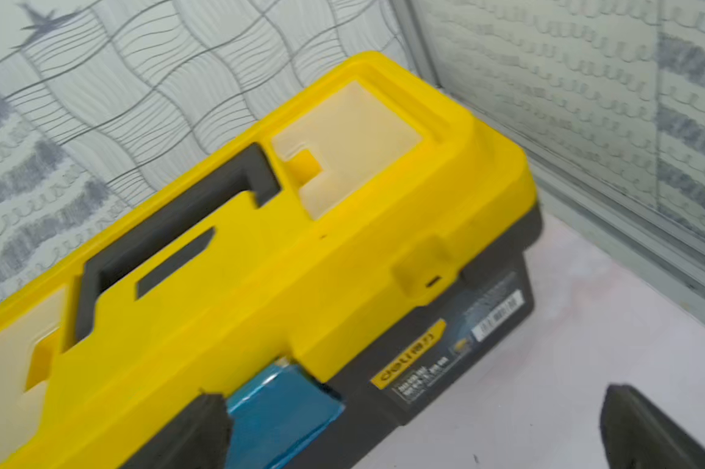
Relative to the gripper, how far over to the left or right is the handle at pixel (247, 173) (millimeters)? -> Roughly 96 millimeters left for the handle at pixel (247, 173).
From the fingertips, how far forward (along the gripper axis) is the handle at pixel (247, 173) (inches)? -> About 5.9 inches.
